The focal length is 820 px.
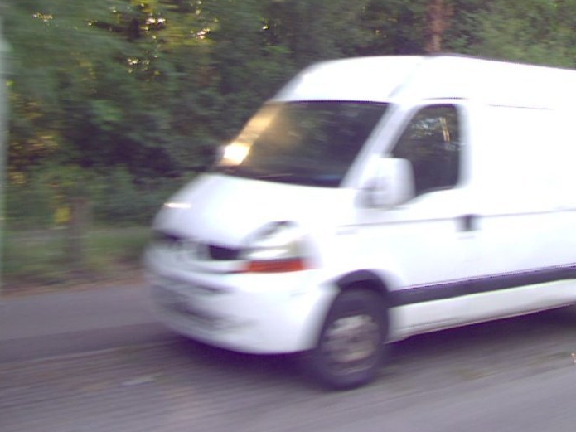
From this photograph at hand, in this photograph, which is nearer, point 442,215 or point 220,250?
point 220,250

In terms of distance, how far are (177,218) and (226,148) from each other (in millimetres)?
1149

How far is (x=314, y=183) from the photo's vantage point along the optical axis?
5774 millimetres

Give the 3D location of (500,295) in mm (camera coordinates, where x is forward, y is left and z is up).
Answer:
(6714, -1756, -633)

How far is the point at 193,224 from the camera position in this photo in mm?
6126

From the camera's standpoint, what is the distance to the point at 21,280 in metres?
8.82

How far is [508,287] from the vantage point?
680 cm

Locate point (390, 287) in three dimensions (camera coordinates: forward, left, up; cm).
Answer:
(597, -75, -50)

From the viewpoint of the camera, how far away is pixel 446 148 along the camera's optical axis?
6505mm

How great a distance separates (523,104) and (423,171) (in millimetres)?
1098

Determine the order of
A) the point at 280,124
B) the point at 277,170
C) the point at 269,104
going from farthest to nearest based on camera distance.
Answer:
1. the point at 269,104
2. the point at 280,124
3. the point at 277,170

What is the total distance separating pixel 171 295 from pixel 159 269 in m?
0.31

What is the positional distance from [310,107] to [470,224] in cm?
156

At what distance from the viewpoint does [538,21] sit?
23069 millimetres

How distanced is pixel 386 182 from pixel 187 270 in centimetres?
189

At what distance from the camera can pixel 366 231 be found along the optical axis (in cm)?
583

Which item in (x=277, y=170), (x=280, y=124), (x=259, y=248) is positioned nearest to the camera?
(x=259, y=248)

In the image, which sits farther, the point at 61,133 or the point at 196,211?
the point at 61,133

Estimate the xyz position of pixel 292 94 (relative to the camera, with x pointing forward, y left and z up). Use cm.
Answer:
(702, -5, 100)

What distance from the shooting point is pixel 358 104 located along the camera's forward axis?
6.22 m

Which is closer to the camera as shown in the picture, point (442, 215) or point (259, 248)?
point (259, 248)

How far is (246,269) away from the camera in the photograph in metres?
5.60

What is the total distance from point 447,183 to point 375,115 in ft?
2.48
